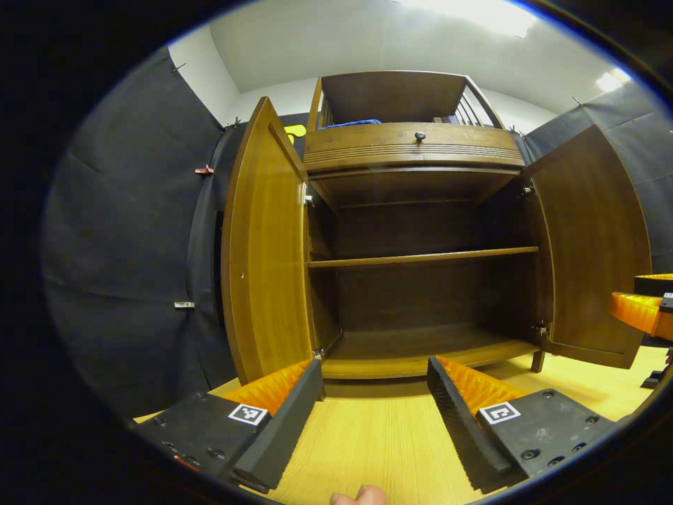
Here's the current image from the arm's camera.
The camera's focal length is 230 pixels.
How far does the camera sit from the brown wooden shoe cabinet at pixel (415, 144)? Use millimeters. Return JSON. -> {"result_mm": 455}
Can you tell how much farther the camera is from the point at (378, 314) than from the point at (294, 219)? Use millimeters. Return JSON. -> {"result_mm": 363}
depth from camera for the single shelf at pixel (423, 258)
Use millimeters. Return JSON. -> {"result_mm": 417}
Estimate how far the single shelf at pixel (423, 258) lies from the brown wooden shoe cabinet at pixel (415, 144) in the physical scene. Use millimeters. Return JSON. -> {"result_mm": 313}
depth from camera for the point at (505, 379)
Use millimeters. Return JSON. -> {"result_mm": 357}
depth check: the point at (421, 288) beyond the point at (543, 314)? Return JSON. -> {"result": true}
